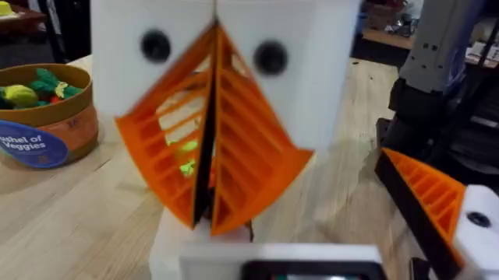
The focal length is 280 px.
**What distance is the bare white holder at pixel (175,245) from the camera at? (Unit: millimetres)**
118 mm

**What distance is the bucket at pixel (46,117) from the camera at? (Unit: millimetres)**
335 mm

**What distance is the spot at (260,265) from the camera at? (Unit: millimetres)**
91 mm

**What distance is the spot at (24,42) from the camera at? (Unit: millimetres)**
3139 mm

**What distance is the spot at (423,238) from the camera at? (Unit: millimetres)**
151 mm

